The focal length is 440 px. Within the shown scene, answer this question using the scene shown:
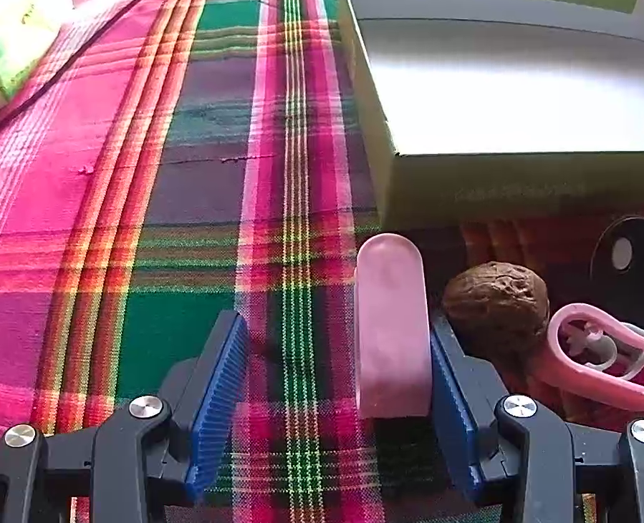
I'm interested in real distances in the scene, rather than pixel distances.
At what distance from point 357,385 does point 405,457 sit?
1.01 inches

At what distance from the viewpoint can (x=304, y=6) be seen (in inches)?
9.02

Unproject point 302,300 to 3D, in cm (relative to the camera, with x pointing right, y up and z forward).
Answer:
(-0.6, -1.2, 13.5)

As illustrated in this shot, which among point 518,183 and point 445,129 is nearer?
point 518,183

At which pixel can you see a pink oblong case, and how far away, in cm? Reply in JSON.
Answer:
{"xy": [395, 328], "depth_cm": 10.5}

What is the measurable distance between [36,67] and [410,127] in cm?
22.3

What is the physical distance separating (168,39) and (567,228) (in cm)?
22.1

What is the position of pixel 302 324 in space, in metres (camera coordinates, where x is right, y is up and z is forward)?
(-0.006, -0.019, 0.131)

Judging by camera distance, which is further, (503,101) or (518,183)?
(503,101)

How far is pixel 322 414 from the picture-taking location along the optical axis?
4.61 inches

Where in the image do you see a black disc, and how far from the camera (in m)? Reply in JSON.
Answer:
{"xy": [640, 268], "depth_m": 0.116}

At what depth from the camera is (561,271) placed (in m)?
0.14

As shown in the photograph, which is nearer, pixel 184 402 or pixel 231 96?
pixel 184 402

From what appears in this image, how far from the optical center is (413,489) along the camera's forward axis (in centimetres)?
10.5

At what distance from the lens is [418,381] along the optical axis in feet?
0.33

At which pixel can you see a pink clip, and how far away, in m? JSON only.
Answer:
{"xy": [603, 358], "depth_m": 0.107}

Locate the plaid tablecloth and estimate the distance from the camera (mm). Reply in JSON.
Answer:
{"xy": [187, 153], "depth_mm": 168}

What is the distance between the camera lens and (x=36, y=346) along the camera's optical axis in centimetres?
12.5

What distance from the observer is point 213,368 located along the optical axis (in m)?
0.09

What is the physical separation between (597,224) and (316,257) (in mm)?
107

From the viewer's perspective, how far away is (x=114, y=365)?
0.405 ft
